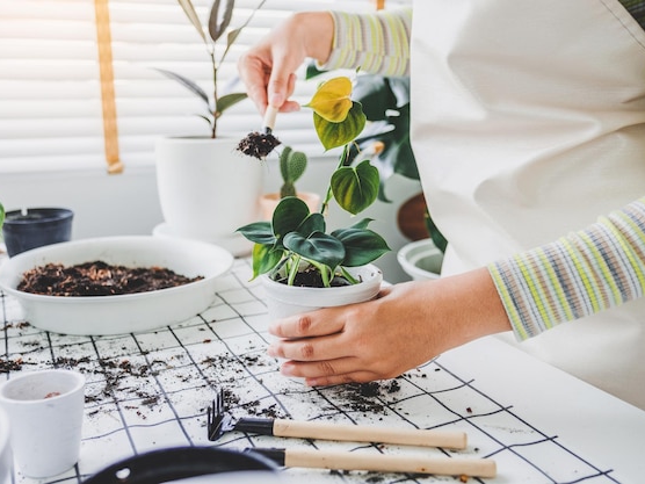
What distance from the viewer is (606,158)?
78 cm

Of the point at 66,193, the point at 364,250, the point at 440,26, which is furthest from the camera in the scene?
the point at 66,193

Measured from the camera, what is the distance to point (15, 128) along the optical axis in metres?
1.31

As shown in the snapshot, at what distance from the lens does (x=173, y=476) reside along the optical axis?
0.48 metres

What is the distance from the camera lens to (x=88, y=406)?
0.65 m

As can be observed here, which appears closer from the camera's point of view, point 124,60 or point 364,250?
point 364,250

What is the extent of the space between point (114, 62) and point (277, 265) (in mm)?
889

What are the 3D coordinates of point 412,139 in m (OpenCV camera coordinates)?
(0.14, -0.16, 0.95)

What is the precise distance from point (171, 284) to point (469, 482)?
574mm

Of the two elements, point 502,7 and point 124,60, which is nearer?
point 502,7

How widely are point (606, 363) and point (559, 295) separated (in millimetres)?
200

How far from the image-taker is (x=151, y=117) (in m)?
1.45

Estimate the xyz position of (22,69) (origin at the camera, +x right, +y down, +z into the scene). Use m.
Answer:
(-0.65, -0.37, 1.30)

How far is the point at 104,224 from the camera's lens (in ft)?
4.60

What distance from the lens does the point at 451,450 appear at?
58cm

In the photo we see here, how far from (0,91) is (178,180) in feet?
1.51

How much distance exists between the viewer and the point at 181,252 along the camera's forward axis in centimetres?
109

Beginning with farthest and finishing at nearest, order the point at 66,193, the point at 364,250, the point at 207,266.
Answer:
the point at 66,193 → the point at 207,266 → the point at 364,250

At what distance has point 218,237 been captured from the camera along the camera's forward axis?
125 centimetres

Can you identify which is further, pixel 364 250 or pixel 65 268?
pixel 65 268

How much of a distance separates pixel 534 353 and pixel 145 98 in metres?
1.05

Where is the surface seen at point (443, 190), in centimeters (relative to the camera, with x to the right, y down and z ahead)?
(18, -8, 91)

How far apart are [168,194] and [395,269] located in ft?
2.43
